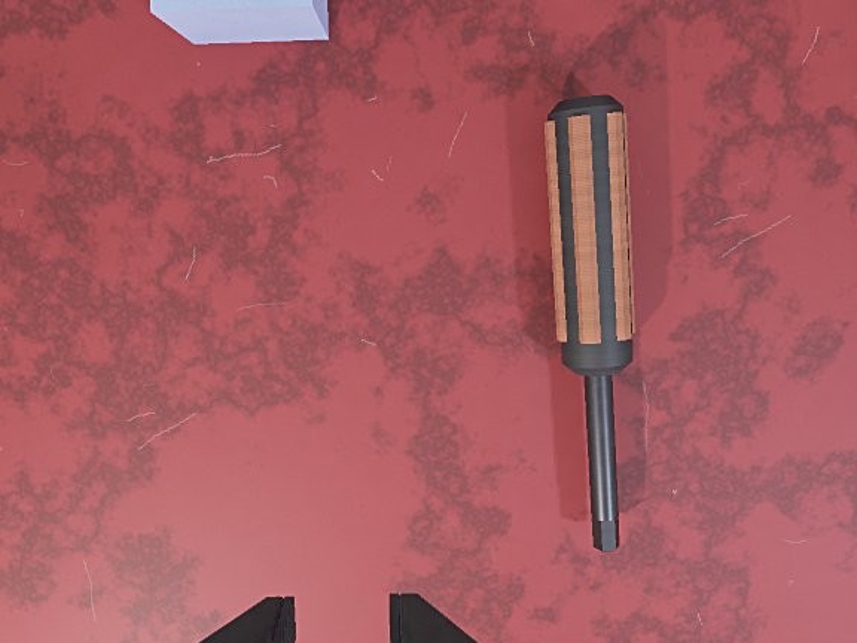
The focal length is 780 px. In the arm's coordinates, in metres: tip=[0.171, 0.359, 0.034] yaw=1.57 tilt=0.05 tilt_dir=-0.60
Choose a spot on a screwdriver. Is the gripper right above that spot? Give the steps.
Screwdriver: pixel (592, 276)
Going straight down, the gripper lands at: (367, 449)
Error right in the picture ~ 0.062 m
Error up in the picture ~ 0.053 m
Picture right, in the arm's axes = (cos(yaw), sin(yaw)) = (cos(1.57), sin(1.57)) = (0.001, 1.000)
Picture up, in the arm's axes = (-sin(yaw), cos(yaw)) = (-1.000, 0.001)
Move = error right * picture right + error up * picture up = 0.062 * (0.001, 1.000) + 0.053 * (-1.000, 0.001) = (-0.053, 0.062) m
New position = tip + move = (0.171, 0.359) + (-0.053, 0.062) = (0.118, 0.421) m
Length of the move = sqrt((-0.053)**2 + 0.062**2) = 0.082 m
Lined up (within 0.02 m)? 0.082 >= 0.02, so no
